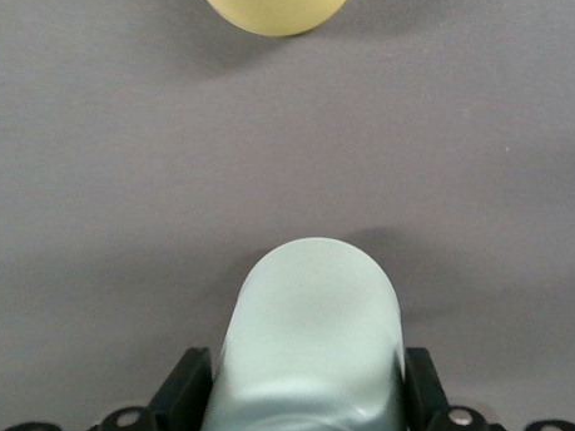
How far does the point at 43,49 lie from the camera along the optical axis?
226 millimetres

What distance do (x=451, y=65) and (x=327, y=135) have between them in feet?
0.210

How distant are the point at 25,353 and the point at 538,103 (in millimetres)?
286

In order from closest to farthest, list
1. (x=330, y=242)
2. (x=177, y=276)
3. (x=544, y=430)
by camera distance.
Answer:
(x=544, y=430) → (x=330, y=242) → (x=177, y=276)

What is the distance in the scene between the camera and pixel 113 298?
0.836 ft

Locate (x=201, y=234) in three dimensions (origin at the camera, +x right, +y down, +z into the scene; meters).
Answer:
(-0.042, 0.009, 0.242)

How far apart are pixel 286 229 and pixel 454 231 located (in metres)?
0.081

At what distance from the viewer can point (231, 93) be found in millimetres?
223

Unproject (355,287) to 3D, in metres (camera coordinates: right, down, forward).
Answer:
(0.023, 0.025, 0.165)

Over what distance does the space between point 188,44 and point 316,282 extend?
12.4cm

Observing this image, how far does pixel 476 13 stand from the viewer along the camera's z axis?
8.00 inches

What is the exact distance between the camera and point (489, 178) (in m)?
0.221

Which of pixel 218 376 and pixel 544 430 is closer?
pixel 544 430

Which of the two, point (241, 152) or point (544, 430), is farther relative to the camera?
point (241, 152)

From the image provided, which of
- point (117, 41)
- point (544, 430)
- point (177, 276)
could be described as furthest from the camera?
point (177, 276)

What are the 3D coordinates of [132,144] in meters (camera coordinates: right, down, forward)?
(-0.072, -0.033, 0.233)

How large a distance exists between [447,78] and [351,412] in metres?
0.157

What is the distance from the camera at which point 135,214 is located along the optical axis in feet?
0.794

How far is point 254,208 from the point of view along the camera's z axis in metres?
0.236

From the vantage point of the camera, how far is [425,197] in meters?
0.226

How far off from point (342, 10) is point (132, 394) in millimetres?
222

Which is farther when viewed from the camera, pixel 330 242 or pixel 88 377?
pixel 88 377

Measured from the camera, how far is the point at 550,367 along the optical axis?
0.243 metres
